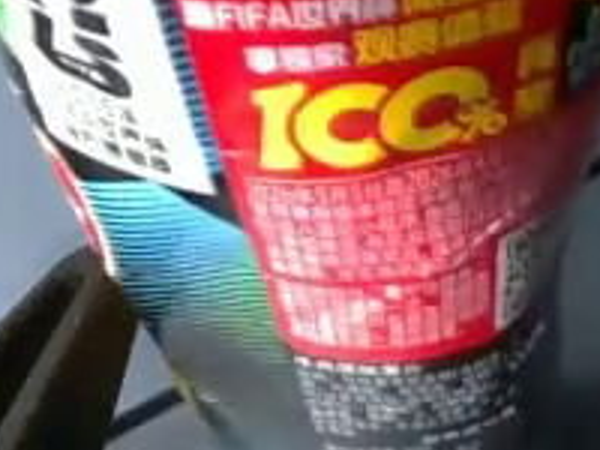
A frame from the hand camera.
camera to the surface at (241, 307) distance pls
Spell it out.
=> ten centimetres
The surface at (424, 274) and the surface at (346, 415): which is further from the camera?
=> the surface at (346, 415)
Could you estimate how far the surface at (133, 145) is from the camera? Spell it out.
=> eight centimetres
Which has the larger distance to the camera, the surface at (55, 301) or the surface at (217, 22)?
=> the surface at (55, 301)
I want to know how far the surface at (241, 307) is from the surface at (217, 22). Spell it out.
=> four centimetres
